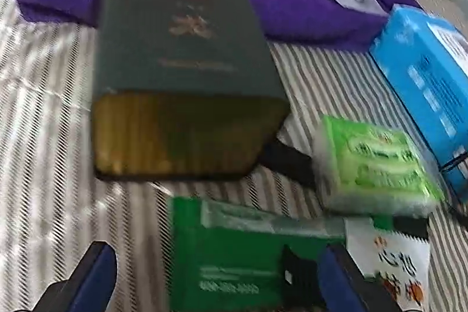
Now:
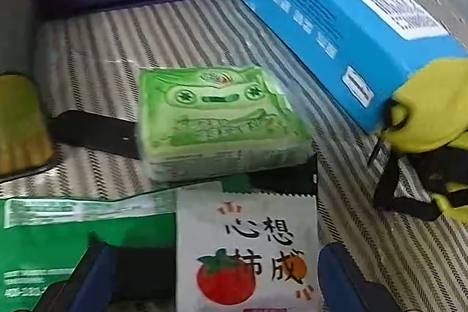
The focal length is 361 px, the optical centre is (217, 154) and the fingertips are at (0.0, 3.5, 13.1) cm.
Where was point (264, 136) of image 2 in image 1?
[414, 191]
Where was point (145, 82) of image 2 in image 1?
[331, 127]
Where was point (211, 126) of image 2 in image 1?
[382, 176]
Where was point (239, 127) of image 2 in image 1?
[399, 181]
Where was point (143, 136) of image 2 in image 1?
[333, 172]
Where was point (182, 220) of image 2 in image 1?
[350, 245]
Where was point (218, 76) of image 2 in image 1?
[382, 135]
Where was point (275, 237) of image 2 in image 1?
[406, 269]
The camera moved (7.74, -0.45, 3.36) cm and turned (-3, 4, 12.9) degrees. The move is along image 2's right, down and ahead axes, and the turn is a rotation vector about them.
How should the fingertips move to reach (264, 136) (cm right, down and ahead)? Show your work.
Same point in image 1: (414, 191)
Lens distortion: too large to triangulate
Depth by eye ≈ 15.3 cm
Right of the camera = (x − centre x) × depth ÷ focal length = (264 − 217) × 15.3 ÷ 361 = 2.0 cm
Down from the camera = (y − centre y) × depth ÷ focal length = (136 − 154) × 15.3 ÷ 361 = -0.8 cm
Offset = (right, down, depth) − fingertips = (2.0, -0.8, 15.3) − (0.0, 3.5, 13.1) = (2.0, -4.3, 2.2) cm
Would the fingertips close on that exact spot? no
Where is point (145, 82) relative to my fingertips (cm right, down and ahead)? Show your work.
Same point in image 1: (331, 127)
Lens distortion: small
Corrected for the turn = (331, 127) rotated by (3, -4, -12.9) degrees = (294, 87)
Parallax in x = 294 − 145 = 149 px
Pixels from centre = 294 − 217 = 77 px
Depth = (focal length × move right − pixels from centre × move ahead) ÷ parallax = (361 × 7.74 − 77 × 3.36) ÷ 149 = (2794.14 − 258.72) ÷ 149 = 2535.42 ÷ 149 = 17.0 cm
Right of the camera ≈ -3.5 cm
Down from the camera ≈ -3.5 cm
Offset = (right, down, depth) − fingertips = (-3.5, -3.5, 17.0) − (0.0, 3.5, 13.1) = (-3.5, -7.0, 3.9) cm
Would the fingertips close on that exact spot? no
